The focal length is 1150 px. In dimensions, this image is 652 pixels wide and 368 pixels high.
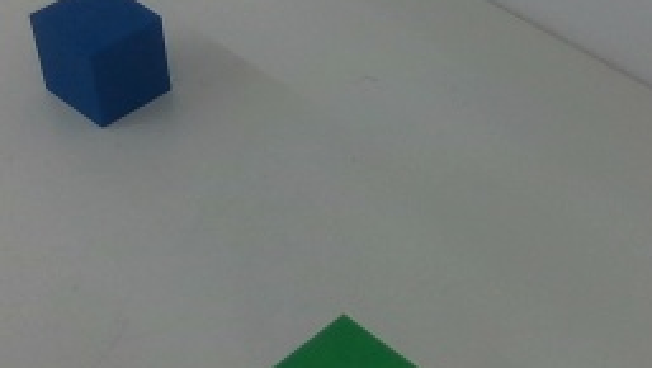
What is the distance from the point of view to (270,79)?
2.264 feet

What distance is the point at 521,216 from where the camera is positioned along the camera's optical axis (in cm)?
61.4

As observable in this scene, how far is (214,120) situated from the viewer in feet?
2.175

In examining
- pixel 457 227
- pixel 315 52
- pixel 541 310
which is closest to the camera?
pixel 541 310

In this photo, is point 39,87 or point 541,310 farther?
point 39,87

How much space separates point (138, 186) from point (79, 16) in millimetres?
98

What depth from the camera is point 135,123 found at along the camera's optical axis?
25.96 inches

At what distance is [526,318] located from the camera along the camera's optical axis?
0.563 m

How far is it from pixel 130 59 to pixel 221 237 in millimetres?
118

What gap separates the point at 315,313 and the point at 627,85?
10.33 inches

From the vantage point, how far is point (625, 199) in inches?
24.66

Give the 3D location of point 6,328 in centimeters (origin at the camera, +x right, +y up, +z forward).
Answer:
(-15.1, -6.9, 55.5)

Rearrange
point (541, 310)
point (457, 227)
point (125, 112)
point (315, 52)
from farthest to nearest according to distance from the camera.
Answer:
point (315, 52) > point (125, 112) > point (457, 227) > point (541, 310)

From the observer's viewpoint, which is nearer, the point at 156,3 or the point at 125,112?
the point at 125,112

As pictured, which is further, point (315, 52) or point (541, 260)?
point (315, 52)

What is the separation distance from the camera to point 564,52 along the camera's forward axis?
71.9 centimetres

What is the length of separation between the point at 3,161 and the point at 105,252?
90 mm

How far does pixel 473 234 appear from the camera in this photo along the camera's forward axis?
1.980 feet

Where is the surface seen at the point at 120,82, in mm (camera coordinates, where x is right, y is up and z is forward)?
(-112, 55, 647)

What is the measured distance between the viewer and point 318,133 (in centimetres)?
65.7

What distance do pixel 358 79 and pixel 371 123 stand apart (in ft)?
0.129

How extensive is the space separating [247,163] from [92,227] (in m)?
0.091

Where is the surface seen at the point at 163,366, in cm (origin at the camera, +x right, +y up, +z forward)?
(-7.6, -8.6, 54.0)
